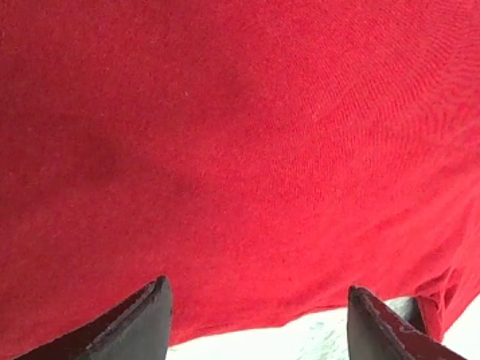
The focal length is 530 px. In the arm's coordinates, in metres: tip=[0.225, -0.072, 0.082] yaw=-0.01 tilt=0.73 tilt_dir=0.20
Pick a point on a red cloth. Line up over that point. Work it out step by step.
Red cloth: pixel (273, 109)
Going straight down, the gripper lands at: (131, 177)
Error right in the image ≈ 0.066 m
Error up in the image ≈ 0.005 m
Image right, in the arm's axes = (cos(yaw), sin(yaw)) = (cos(-0.01), sin(-0.01)) = (1.000, -0.010)
Image up, in the arm's axes = (-sin(yaw), cos(yaw)) = (0.010, 1.000)
Move = error right * image right + error up * image up = 0.066 * (1.000, -0.010) + 0.005 * (0.010, 1.000) = (0.066, 0.004) m
New position = tip + move = (0.225, -0.072) + (0.066, 0.004) = (0.291, -0.068) m
Distance to move = sqrt(0.066^2 + 0.004^2) = 0.066 m
Lined up already (within 0.02 m)? 0.066 >= 0.02, so no
